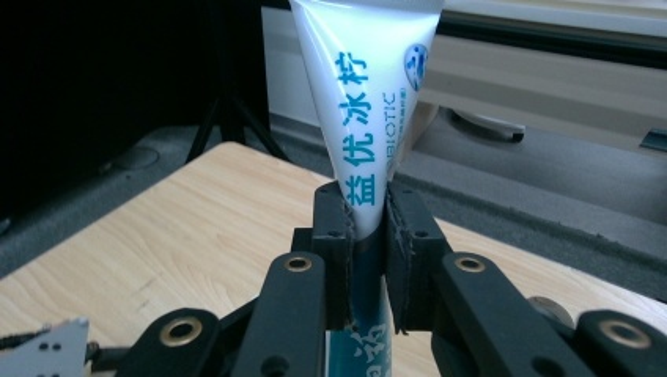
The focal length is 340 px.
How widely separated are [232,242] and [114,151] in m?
1.289

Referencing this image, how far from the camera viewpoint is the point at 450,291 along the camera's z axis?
0.065 m

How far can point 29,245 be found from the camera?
121.5cm

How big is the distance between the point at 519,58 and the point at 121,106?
1519mm

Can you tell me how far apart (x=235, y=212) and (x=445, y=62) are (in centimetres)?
111.8

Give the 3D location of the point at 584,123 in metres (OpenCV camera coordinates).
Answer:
(0.856, -0.221, 1.154)

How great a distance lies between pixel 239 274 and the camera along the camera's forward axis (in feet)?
1.326

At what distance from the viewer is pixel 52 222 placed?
1.308m

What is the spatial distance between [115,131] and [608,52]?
1.656 meters

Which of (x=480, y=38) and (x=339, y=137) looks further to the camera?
(x=480, y=38)

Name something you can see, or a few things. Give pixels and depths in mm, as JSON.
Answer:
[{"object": "white toothpaste tube", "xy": [370, 101], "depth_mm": 87}]

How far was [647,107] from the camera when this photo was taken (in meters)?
1.048

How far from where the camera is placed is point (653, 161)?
5.401 ft

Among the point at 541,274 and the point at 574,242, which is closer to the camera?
the point at 541,274

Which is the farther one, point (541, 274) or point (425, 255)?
point (541, 274)

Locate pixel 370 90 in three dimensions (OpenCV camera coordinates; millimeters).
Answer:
(10, -25, 87)

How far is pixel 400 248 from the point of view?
80 mm

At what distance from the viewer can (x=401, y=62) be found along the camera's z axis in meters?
0.087
